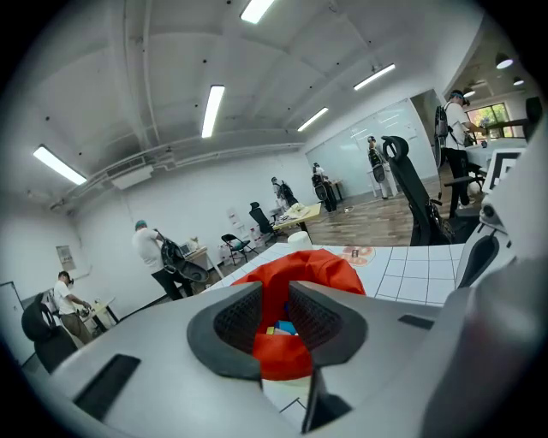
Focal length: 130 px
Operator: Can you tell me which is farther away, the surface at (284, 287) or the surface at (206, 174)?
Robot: The surface at (206, 174).
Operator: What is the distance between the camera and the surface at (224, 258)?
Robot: 3.12 m.
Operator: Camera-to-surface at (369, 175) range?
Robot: 3.37 m.
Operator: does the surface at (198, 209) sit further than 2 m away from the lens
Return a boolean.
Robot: True
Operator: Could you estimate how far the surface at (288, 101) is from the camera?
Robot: 3.20 m.
